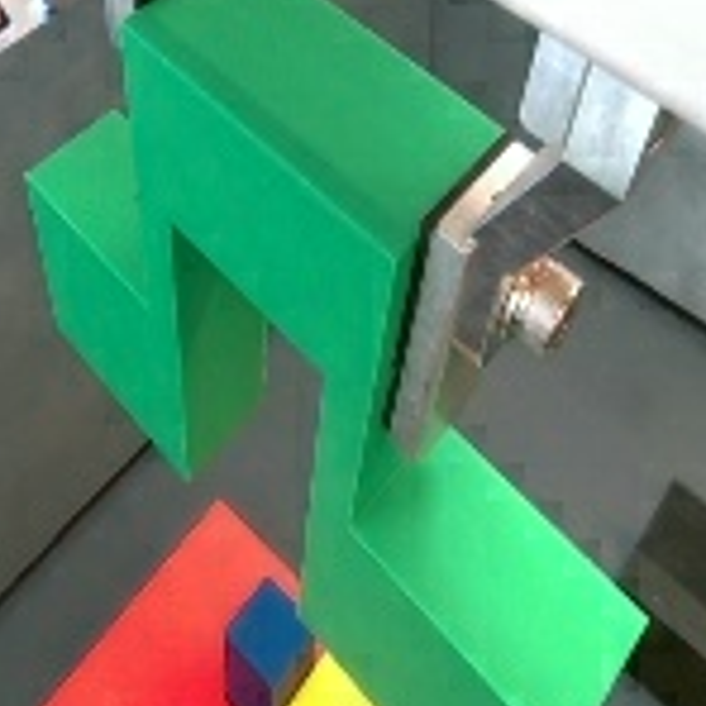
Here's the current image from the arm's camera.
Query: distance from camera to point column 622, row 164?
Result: 10 centimeters
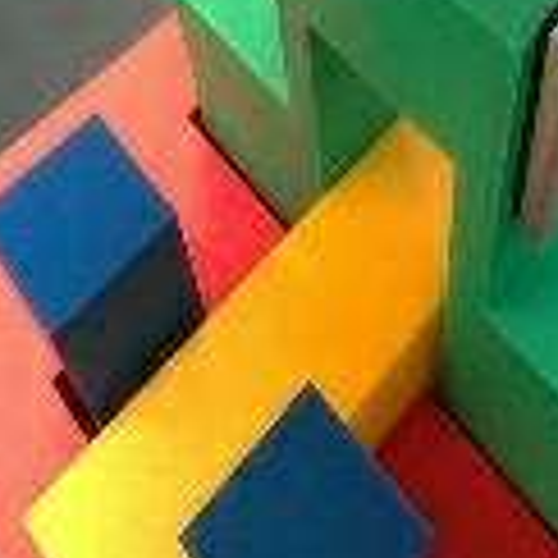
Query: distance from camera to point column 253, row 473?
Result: 12 centimeters
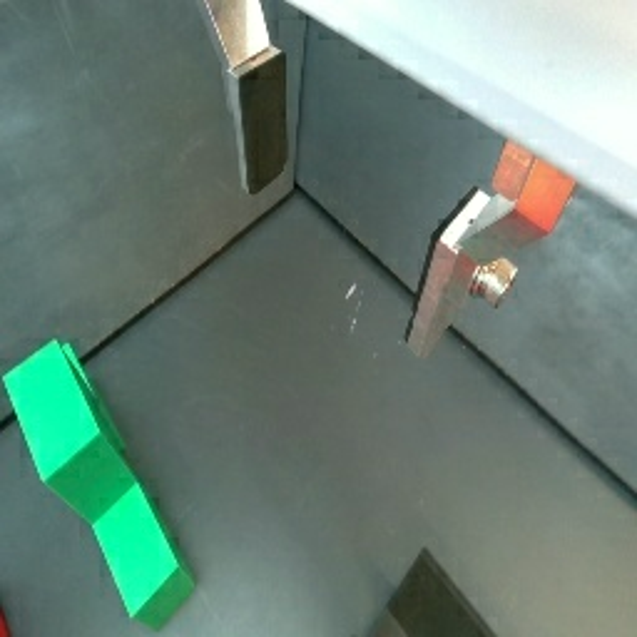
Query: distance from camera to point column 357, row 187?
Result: 41 centimeters
